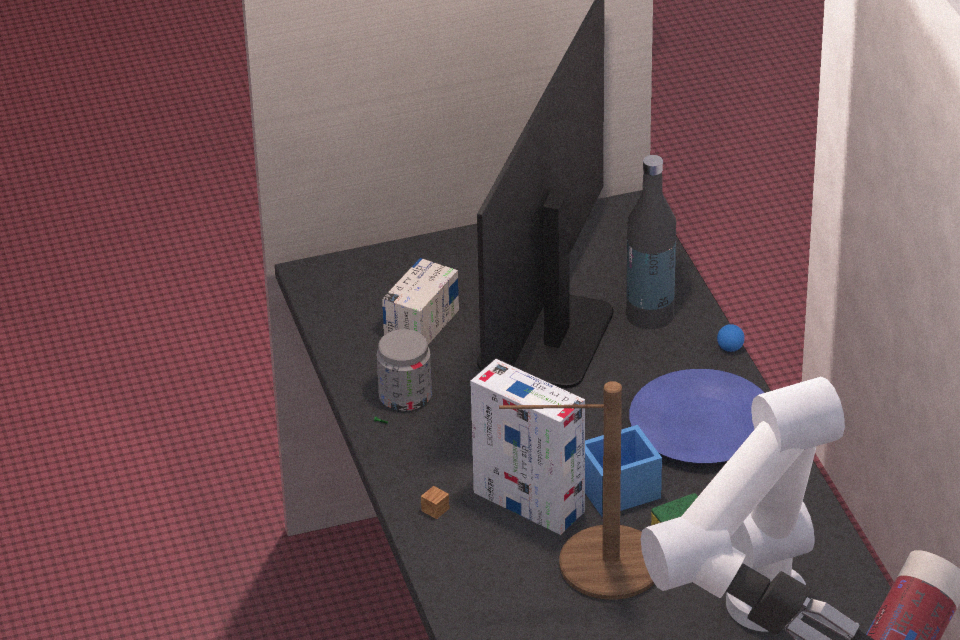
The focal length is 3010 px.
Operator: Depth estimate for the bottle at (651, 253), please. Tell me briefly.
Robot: I'd estimate 4.66 meters.
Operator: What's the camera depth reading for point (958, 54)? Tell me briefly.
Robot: Maybe 4.45 meters.
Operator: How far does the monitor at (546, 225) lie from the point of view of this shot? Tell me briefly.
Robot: Maybe 4.57 meters.
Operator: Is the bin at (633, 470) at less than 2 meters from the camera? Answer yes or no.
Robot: no
